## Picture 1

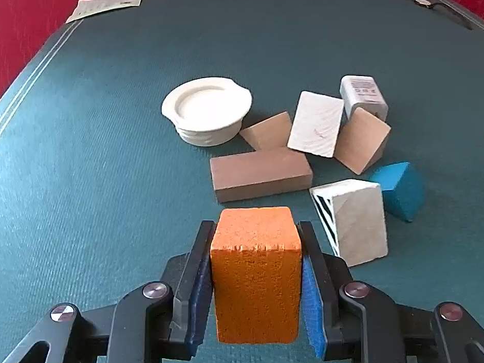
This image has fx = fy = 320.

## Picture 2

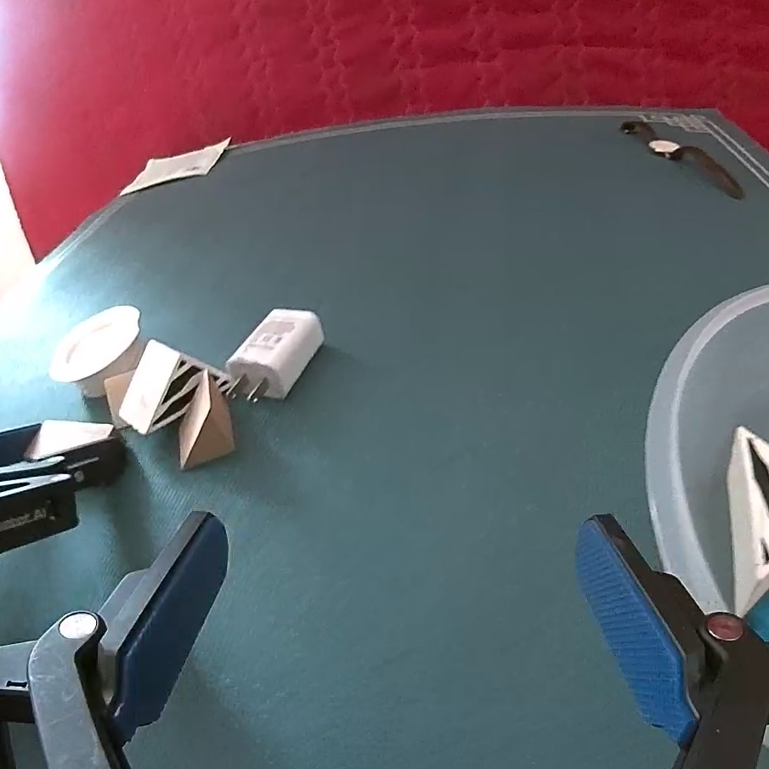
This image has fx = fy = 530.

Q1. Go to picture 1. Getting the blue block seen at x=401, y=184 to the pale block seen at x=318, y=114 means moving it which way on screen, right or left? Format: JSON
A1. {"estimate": "left"}

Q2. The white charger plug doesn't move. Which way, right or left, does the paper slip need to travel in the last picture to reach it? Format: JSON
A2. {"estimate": "right"}

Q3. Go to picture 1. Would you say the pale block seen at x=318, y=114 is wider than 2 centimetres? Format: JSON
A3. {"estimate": true}

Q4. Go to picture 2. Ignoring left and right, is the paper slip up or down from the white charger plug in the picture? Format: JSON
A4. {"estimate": "up"}

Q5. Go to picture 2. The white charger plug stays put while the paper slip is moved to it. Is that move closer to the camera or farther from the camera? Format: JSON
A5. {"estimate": "closer"}

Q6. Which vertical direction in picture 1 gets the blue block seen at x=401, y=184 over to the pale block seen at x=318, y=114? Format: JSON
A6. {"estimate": "up"}

